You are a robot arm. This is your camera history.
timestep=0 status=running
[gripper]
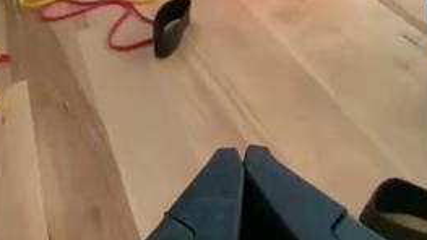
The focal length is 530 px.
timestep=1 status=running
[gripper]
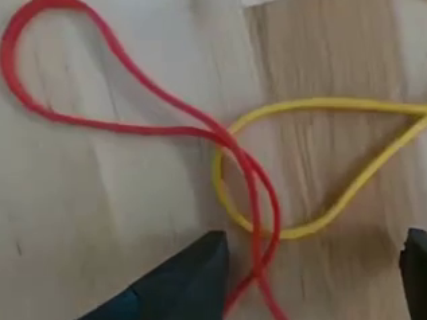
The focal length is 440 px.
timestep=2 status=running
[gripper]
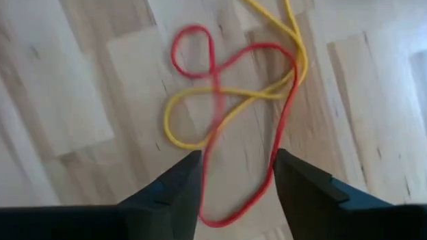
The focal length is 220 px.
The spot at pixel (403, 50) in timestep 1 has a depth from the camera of 10.8 cm.
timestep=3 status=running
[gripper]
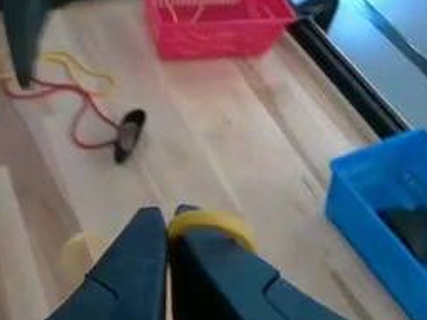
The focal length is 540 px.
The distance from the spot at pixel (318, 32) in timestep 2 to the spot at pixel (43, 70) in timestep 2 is 15.4 cm.
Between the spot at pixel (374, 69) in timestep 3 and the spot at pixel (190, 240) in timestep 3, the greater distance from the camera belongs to the spot at pixel (374, 69) in timestep 3.
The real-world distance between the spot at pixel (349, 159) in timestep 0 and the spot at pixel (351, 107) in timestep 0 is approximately 4.1 cm.
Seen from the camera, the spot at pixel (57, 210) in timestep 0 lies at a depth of 28.3 cm.
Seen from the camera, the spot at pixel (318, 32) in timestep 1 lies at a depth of 10.9 cm.
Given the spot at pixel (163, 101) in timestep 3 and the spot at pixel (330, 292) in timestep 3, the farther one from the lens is the spot at pixel (163, 101) in timestep 3.
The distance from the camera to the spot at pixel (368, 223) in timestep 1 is 10.8 cm.
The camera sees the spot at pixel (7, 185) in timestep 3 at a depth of 44.1 cm.
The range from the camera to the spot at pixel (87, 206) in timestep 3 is 44.7 cm.
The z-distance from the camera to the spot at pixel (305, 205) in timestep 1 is 10.9 cm.
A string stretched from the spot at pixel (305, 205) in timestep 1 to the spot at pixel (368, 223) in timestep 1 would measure 1.7 cm.
